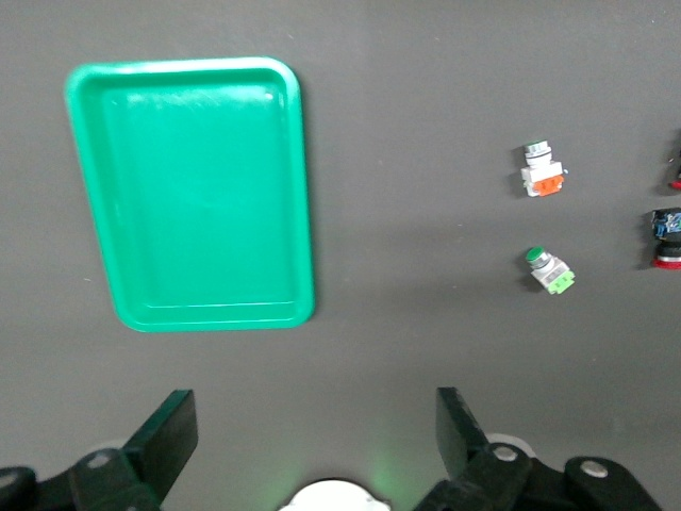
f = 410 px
(1) Estimate the distance from the camera to the green tray near (197,193).
(A) 33.6 centimeters
(B) 13.8 centimeters
(C) 52.5 centimeters
(D) 21.5 centimeters
Solution: (C)
(2) Let me know the depth of pixel (592,328).
(A) 58.6 centimeters
(B) 39.5 centimeters
(C) 26.6 centimeters
Solution: (A)
(3) Could you estimate how far pixel (524,97) is from the camera?
(A) 10.4 centimeters
(B) 48.9 centimeters
(C) 22.5 centimeters
Solution: (B)
(4) Straight-line distance, pixel (75,456) to the green tray near (197,193)?
(A) 34.0 centimeters
(B) 71.1 centimeters
(C) 23.6 centimeters
(D) 49.2 centimeters
Solution: (D)
(5) I want to know how far pixel (421,92) is from pixel (407,100).
(A) 4.2 centimeters
(B) 2.0 centimeters
Solution: (B)
